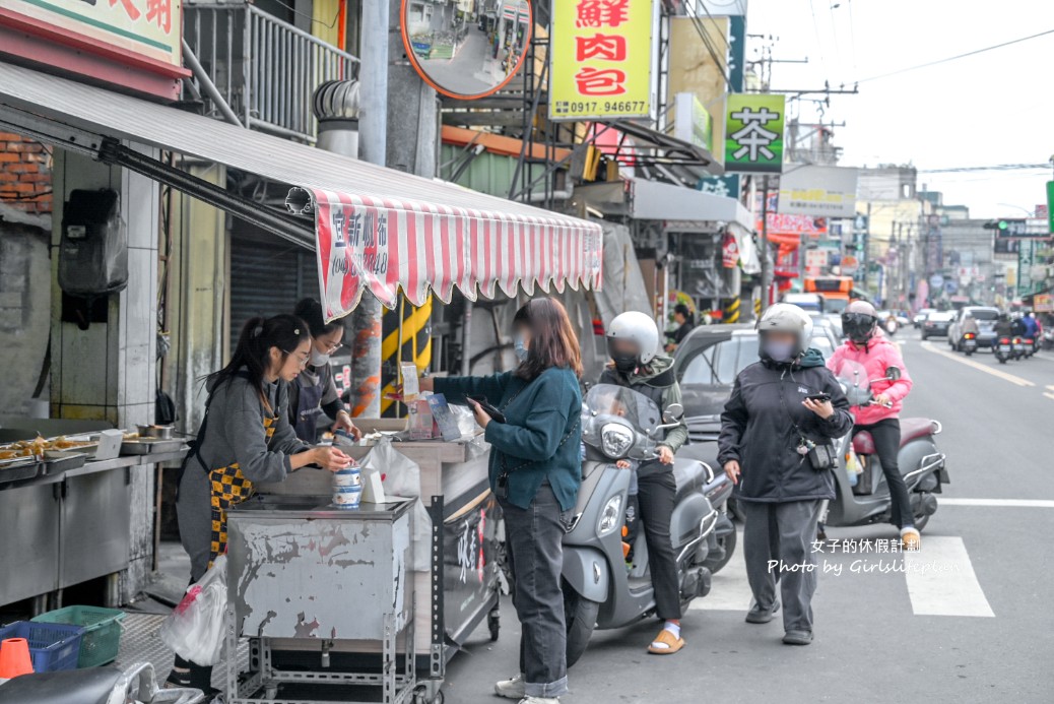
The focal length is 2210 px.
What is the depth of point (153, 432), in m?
14.094
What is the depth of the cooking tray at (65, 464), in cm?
1210.9
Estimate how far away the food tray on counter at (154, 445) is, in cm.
1353.9
